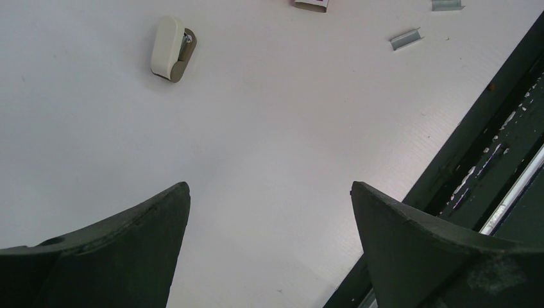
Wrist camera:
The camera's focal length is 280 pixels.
[request] I want to know how far the surface at (108, 251) is from the camera. Write numbers in words.
[reply] eight centimetres
[request] distance from the surface at (410, 86) to the surface at (460, 129)? Write numbers in words.
[reply] eight centimetres
[request] Tell me if the surface at (335, 252) is nearer to the camera than 10 centimetres. Answer yes or no.
[reply] no
[request] So how far away from us is the surface at (460, 129) in this picture? Write numbers in words.
[reply] thirty-two centimetres
[request] What's the as-the-crow-flies distance from the surface at (283, 71) to the surface at (108, 251)? Write numbers in words.
[reply] twenty-nine centimetres
[request] How far is the surface at (469, 108) from where the picture was taken? Write numbers in words.
[reply] thirty-two centimetres
